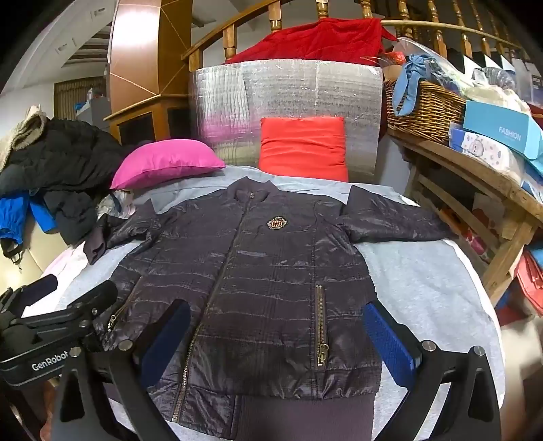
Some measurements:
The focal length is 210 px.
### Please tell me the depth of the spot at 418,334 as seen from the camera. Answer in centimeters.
around 24.1 cm

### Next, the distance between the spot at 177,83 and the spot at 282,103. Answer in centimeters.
around 59.0 cm

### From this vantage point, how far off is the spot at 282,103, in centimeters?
around 85.9 cm

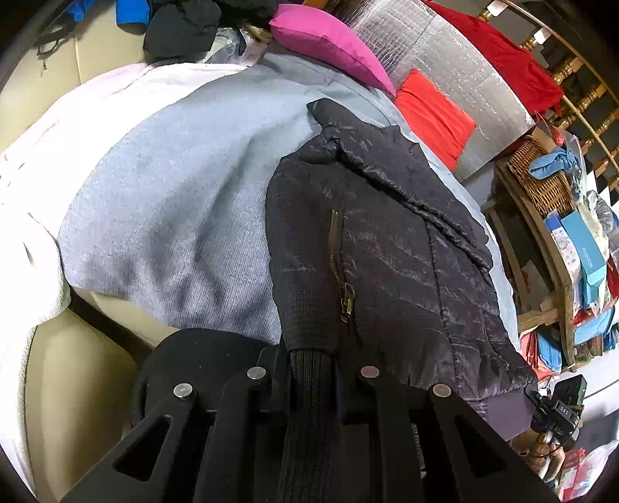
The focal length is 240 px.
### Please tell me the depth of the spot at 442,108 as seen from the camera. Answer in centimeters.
around 76.1 cm

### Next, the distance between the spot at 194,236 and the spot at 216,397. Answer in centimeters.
around 15.5 cm

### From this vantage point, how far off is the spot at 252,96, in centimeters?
around 34.3 cm

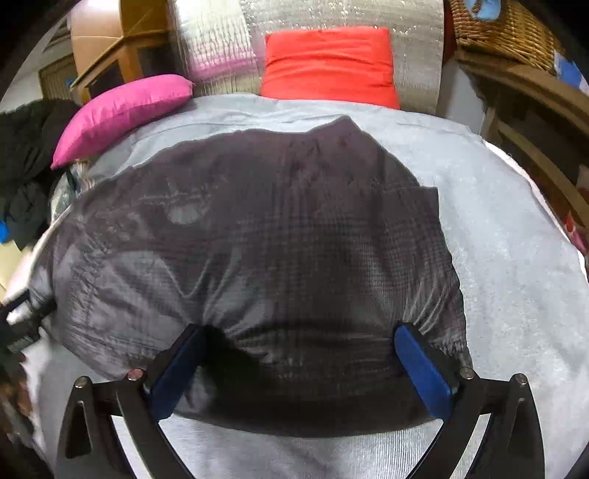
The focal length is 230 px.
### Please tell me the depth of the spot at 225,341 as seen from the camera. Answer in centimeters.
around 11.1 cm

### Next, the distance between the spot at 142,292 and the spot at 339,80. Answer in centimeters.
around 60.2 cm

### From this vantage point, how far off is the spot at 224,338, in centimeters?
around 11.1 cm

